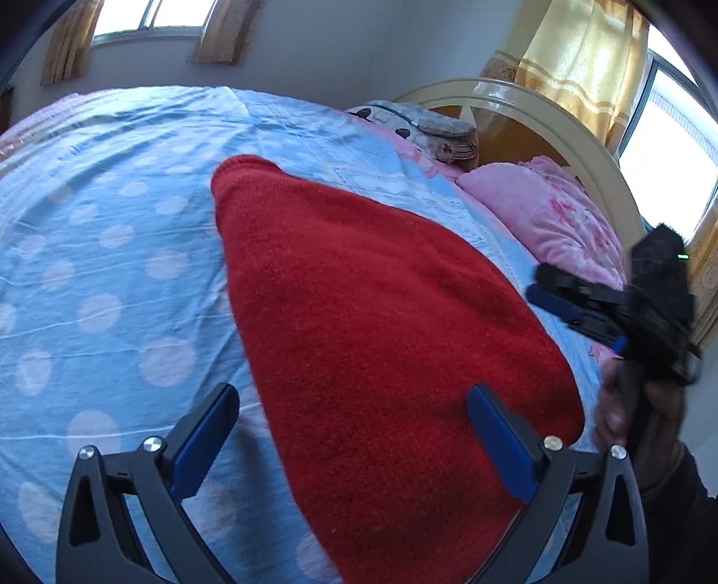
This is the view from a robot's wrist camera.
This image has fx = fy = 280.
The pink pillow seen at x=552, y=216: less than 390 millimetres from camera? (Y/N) N
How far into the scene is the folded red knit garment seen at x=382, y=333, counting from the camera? It's 115 millimetres away.
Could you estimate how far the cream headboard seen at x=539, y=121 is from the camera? Its depth is about 728 millimetres.
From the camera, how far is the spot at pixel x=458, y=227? 403 millimetres from the camera.
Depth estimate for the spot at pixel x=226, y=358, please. That's 122 millimetres.
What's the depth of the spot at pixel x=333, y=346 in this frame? Maybe 105 millimetres.
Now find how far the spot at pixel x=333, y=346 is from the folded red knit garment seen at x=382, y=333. About 23 millimetres apart.
